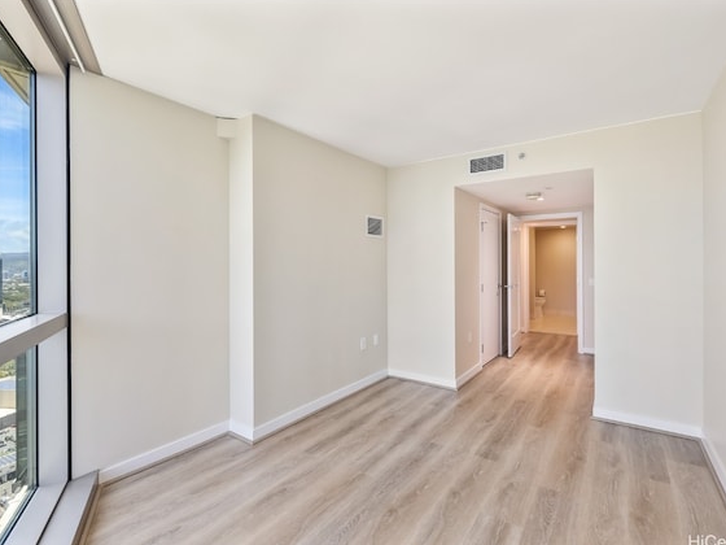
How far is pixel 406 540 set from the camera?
177cm

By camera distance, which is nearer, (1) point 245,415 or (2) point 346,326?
(1) point 245,415

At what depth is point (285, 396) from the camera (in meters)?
3.05

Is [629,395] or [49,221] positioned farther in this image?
[629,395]

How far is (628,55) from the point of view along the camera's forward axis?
1920 millimetres

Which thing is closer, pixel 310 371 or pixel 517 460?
pixel 517 460

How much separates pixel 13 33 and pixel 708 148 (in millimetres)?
4032

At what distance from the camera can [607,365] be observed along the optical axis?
3.01m

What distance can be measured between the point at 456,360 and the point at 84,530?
3.14m

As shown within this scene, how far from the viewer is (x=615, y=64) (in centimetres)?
201

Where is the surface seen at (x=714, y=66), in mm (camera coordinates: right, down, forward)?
(2008, -1171, 1999)

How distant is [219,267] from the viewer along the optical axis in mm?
2866

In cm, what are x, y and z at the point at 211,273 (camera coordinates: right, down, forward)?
(-112, 0, 282)

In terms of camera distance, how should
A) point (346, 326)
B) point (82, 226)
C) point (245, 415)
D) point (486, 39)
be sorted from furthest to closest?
point (346, 326) → point (245, 415) → point (82, 226) → point (486, 39)

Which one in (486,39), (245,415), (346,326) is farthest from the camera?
(346,326)

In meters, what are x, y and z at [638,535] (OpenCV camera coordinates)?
(1.34, 1.28, 1.73)

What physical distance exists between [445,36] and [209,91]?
1.54m

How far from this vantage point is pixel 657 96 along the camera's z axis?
2.38m

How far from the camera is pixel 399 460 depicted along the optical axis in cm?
250

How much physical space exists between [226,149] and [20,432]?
2119 mm

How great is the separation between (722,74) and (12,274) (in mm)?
4015

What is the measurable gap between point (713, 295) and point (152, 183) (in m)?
3.75

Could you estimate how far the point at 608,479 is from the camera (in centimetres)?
219
